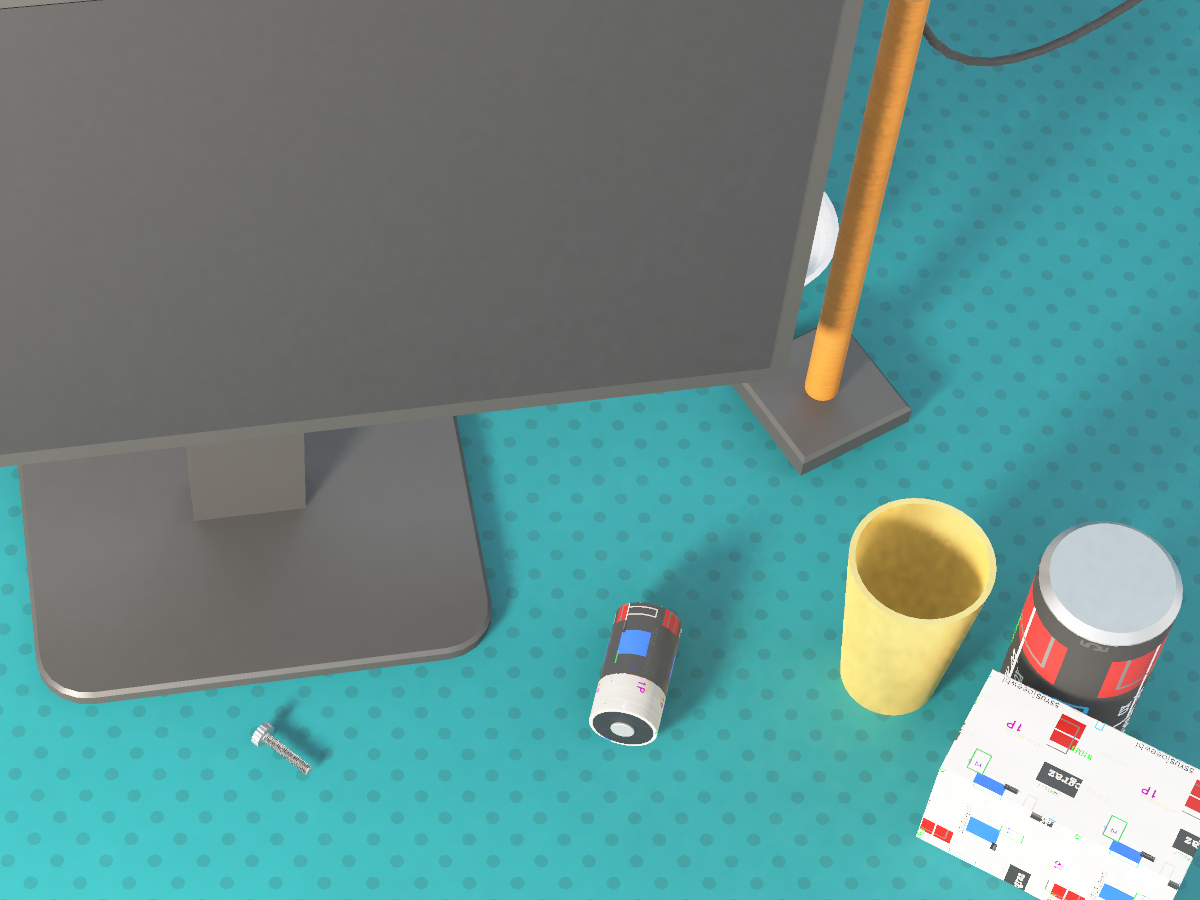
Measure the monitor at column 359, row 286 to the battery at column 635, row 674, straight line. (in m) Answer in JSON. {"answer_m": 0.24}
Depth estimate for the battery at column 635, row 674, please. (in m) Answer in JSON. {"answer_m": 1.42}
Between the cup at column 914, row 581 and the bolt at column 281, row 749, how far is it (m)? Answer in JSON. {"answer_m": 0.31}
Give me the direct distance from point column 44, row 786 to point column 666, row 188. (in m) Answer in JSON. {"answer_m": 0.41}
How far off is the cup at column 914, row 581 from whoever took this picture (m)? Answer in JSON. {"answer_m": 1.44}
